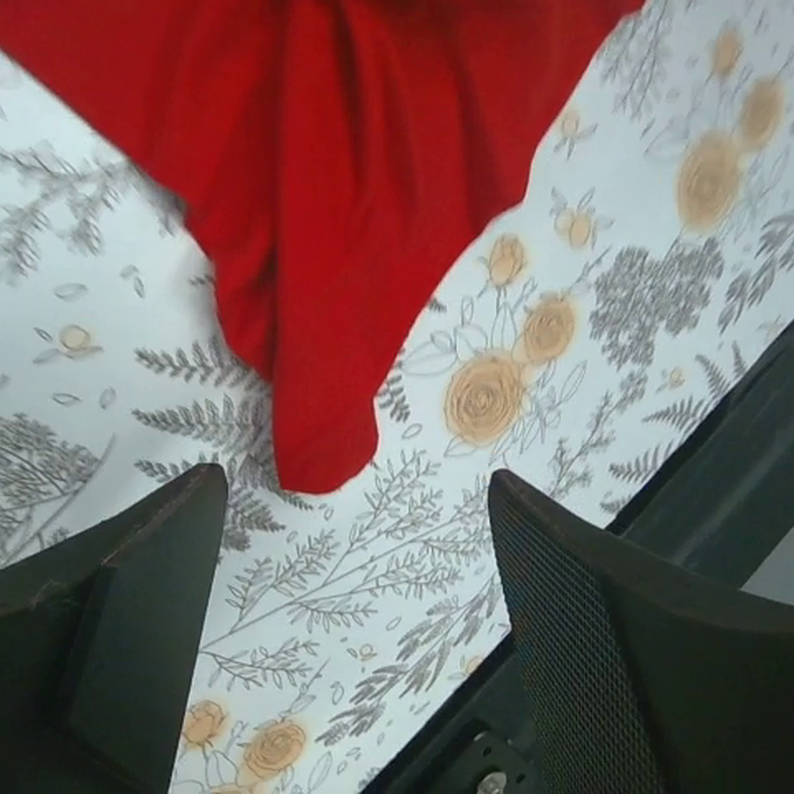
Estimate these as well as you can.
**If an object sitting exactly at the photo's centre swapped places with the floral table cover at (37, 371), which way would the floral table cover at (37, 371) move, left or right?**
Right.

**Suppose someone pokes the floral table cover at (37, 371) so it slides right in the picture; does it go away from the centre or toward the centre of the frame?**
Toward the centre.

